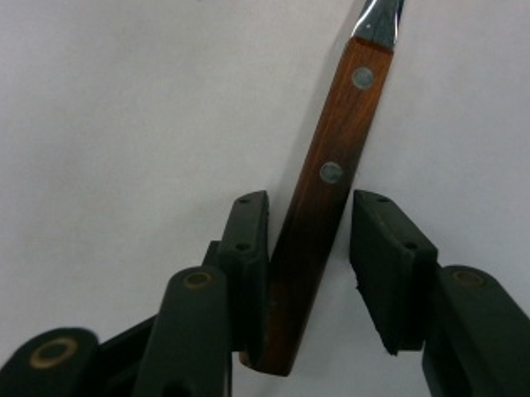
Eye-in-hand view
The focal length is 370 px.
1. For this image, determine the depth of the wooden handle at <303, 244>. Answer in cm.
9.5cm
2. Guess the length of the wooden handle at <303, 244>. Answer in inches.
3.6in
